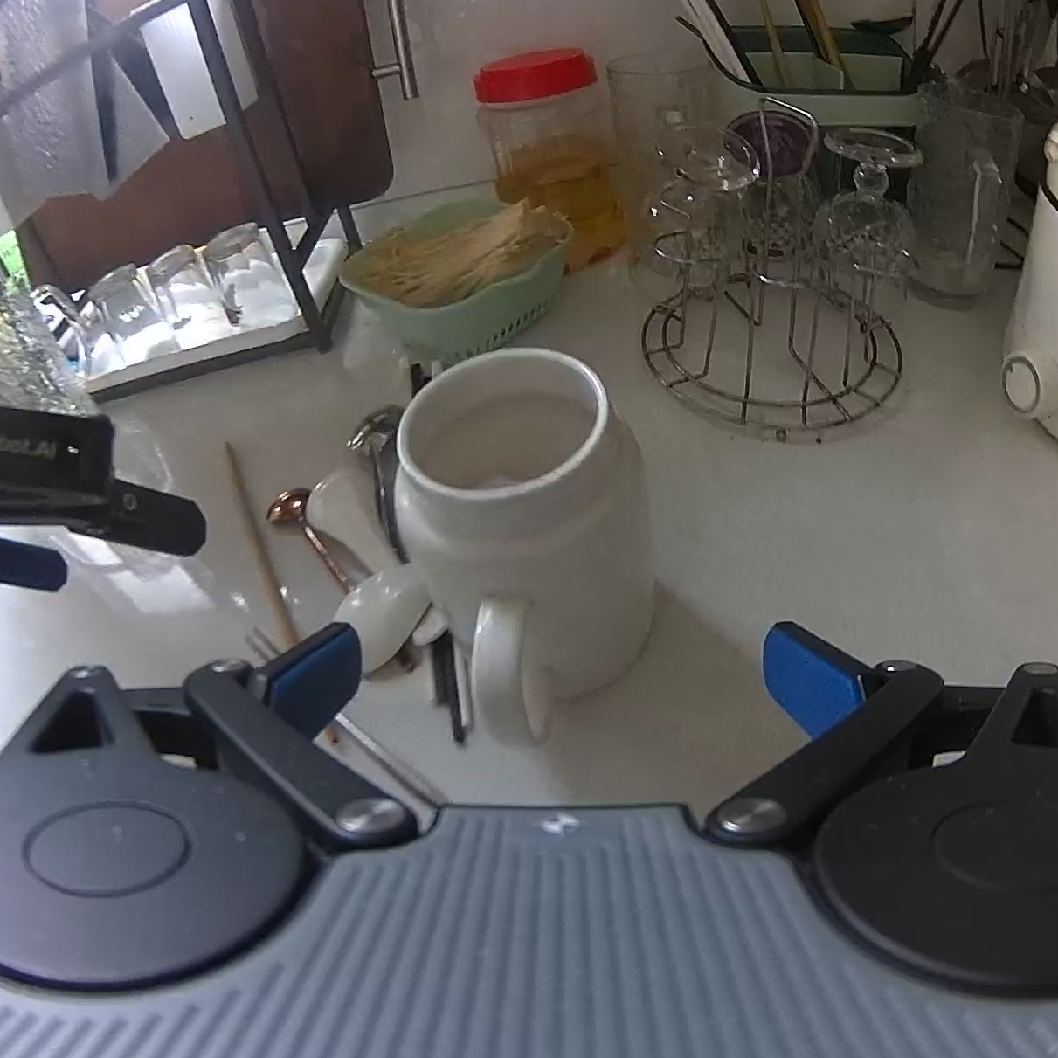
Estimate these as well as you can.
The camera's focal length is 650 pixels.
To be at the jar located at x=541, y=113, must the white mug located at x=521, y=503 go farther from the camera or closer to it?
farther

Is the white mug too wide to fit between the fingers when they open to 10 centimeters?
no

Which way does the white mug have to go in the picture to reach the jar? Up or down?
up

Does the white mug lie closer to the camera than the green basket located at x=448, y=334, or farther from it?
closer

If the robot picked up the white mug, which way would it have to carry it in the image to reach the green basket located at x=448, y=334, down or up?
up

